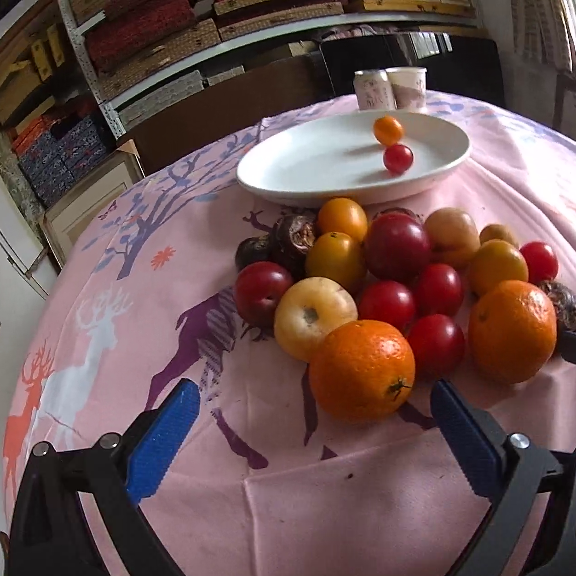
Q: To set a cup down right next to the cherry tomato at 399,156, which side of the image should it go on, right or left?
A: Right
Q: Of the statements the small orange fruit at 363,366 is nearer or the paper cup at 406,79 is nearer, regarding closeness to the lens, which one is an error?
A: The paper cup is nearer
